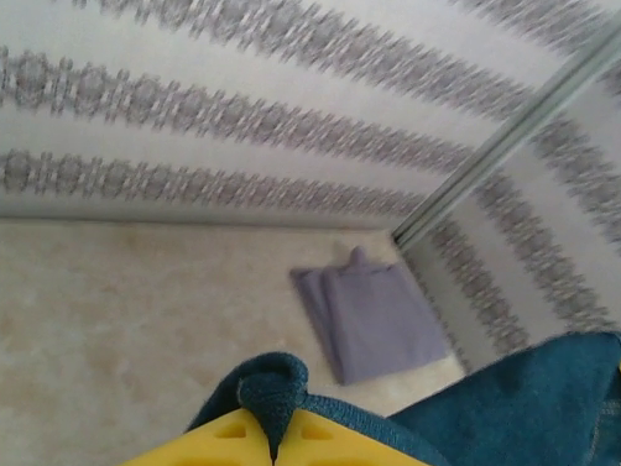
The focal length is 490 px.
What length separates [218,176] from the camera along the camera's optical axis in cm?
72.2

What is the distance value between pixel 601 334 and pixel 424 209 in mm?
678

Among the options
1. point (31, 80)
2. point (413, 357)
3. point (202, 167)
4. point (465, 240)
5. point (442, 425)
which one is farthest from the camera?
point (465, 240)

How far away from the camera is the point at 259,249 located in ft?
2.657

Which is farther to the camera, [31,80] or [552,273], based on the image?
[552,273]

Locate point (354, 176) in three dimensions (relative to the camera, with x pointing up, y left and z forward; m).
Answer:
(0.098, -0.075, 0.858)

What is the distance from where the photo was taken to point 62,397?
504 millimetres

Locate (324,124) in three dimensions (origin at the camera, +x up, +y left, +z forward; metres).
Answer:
(0.158, -0.020, 0.721)

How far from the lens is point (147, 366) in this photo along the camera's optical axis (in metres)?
0.580

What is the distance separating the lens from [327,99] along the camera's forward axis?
0.682 m

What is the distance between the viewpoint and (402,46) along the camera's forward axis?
657 mm

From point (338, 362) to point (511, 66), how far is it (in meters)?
0.523

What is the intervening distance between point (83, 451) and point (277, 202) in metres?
0.485

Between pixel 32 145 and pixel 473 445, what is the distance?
550 mm

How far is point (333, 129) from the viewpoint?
73.6 centimetres

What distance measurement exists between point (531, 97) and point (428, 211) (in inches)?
11.10

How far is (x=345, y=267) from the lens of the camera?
0.869 meters

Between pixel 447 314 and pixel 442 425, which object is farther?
pixel 447 314

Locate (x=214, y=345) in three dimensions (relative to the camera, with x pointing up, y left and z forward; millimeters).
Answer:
(-153, 130, 648)

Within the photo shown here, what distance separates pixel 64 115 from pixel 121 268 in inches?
8.44

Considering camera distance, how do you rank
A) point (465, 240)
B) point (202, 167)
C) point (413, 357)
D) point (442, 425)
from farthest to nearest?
1. point (465, 240)
2. point (413, 357)
3. point (202, 167)
4. point (442, 425)

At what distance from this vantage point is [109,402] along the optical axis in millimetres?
528
